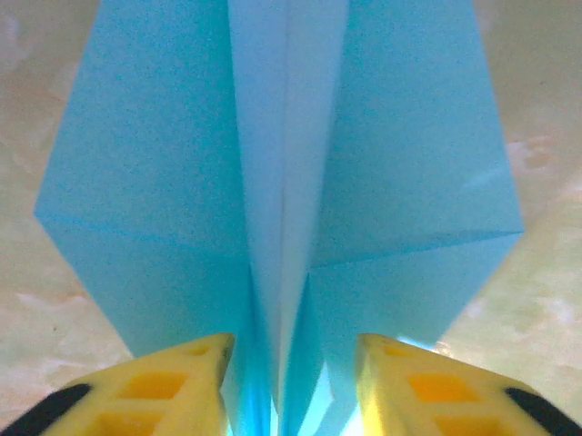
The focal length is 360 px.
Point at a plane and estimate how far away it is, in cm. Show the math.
Pixel: (182, 163)
Edge pixels: (36, 217), (520, 217)
Size in pixels = 520 − 36 = 484 px
Actual size ≈ 14.7 cm
Distance from the camera = focal length × actual size / size in pixels = 360 × 14.7 / 484 = 10.9 cm
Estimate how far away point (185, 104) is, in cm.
10.2
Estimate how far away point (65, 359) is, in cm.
11.4
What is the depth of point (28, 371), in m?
0.114
